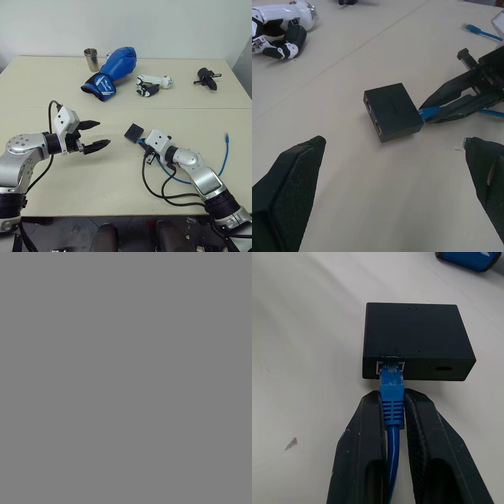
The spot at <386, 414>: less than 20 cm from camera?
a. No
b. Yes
b
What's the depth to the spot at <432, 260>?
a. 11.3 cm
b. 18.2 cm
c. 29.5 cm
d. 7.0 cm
c
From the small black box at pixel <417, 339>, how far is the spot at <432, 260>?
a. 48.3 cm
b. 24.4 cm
b
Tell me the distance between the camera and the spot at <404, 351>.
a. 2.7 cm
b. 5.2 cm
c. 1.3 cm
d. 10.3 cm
d
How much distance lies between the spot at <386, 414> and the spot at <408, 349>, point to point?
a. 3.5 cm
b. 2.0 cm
a
